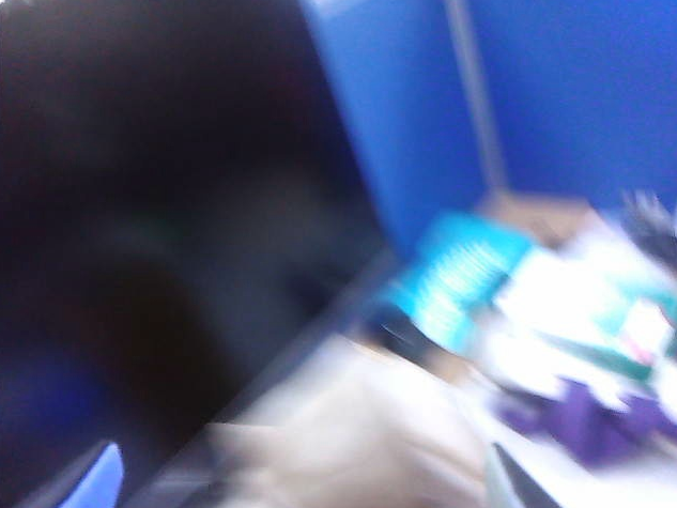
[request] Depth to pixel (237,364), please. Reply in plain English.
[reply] The distance from the camera to pixel (237,364) comes out to 0.440 metres.
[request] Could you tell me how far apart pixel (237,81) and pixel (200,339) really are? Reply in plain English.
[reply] The actual distance between pixel (237,81) and pixel (200,339) is close to 0.214 metres.
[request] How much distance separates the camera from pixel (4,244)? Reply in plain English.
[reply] Along the camera's viewing axis, pixel (4,244) is 0.308 metres out.
